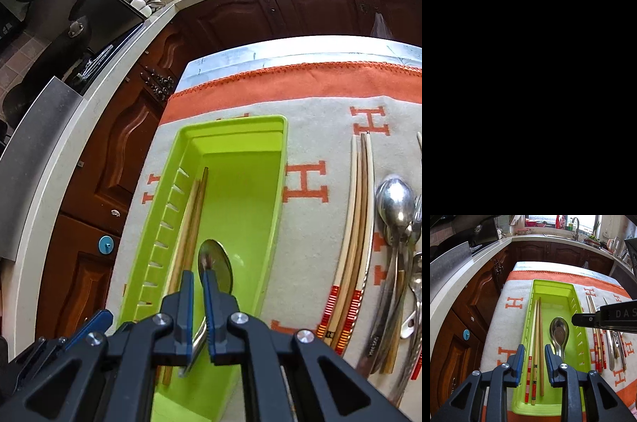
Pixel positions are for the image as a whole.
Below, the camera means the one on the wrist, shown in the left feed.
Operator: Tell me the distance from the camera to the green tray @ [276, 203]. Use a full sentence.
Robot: The range from the camera to the green tray @ [276, 203] is 14.6 centimetres.
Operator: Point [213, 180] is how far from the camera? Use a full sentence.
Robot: The z-distance from the camera to point [213, 180] is 23.4 centimetres.
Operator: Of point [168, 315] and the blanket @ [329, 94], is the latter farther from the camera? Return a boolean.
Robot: True
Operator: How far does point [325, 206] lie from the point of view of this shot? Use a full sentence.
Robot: The range from the camera to point [325, 206] is 17.3 centimetres.
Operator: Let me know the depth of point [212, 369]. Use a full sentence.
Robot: The depth at point [212, 369] is 15.7 centimetres.
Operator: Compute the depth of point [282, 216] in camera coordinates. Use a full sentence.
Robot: The estimated depth of point [282, 216] from the camera is 18.9 centimetres.
